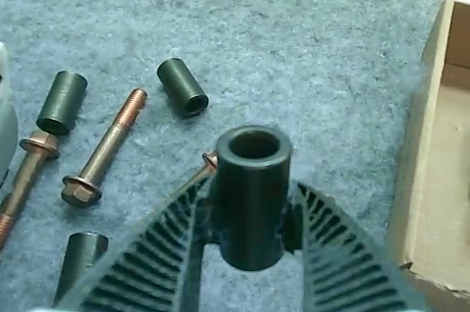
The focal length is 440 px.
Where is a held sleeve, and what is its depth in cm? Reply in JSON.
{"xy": [252, 163], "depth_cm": 10.5}
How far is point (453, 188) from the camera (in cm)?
23.3
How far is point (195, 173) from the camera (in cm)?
23.9
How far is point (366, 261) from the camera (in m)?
0.092
